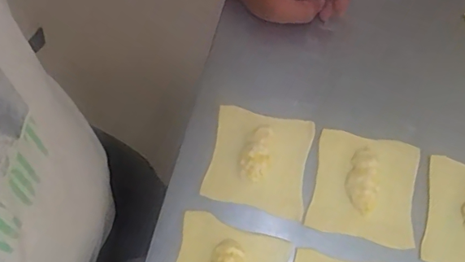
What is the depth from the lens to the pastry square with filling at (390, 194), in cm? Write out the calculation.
Edge pixels: (304, 219), (414, 240)
Physical size parallel to the image plane: about 10.8 cm
Size in pixels = sqrt((414 - 304)^2 + (240 - 219)^2) = 112 px
Focal length: about 480 px
Distance = focal length * physical size / size in pixels = 480 * 10.8 / 112 = 46.3 cm
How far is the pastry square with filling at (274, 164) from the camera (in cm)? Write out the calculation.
Edge pixels: (201, 184), (303, 206)
Physical size parallel to the image plane: about 10.3 cm
Size in pixels = sqrt((303 - 201)^2 + (206 - 184)^2) = 104 px
Distance = focal length * physical size / size in pixels = 480 * 10.3 / 104 = 47.5 cm
